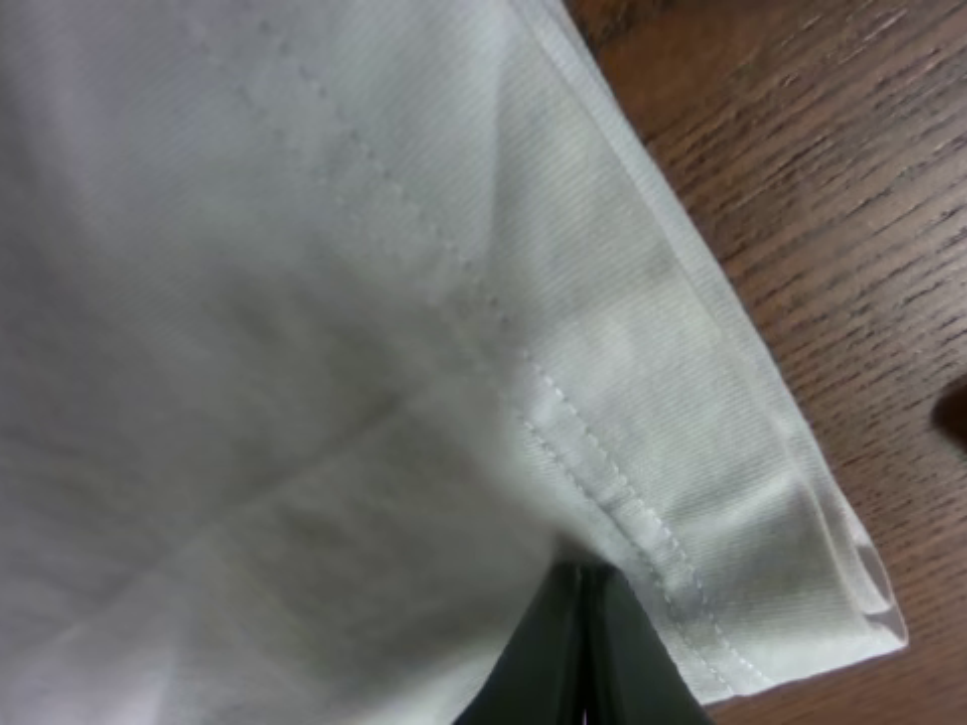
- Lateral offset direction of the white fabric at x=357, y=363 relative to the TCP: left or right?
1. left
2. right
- 1.
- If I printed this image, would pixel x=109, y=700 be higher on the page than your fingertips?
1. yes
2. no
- 2.
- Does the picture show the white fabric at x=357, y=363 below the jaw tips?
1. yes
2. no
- 2.
